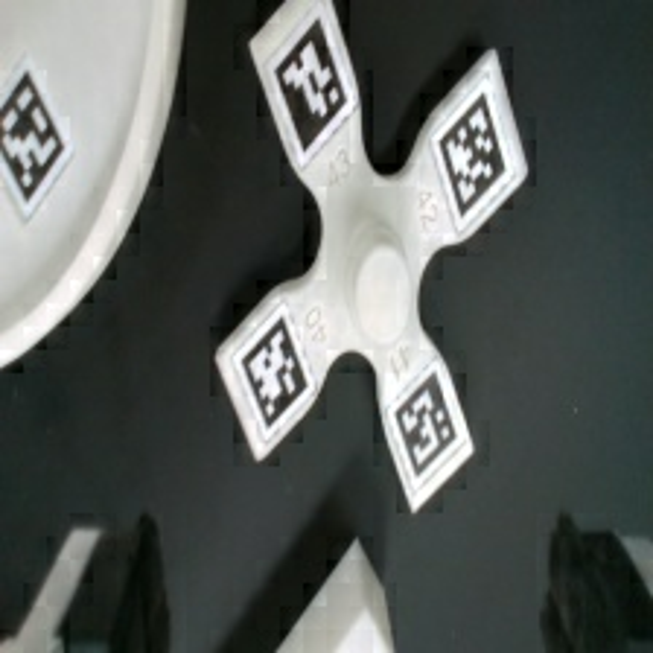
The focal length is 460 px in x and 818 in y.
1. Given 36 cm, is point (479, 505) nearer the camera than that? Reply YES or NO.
YES.
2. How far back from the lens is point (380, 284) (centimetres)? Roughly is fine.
~16 cm.
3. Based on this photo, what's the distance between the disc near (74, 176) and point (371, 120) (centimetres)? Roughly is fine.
~12 cm.
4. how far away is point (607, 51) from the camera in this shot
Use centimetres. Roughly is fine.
~19 cm.
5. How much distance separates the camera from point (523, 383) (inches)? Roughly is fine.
~8 in.
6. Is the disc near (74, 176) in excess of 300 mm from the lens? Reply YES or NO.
NO.
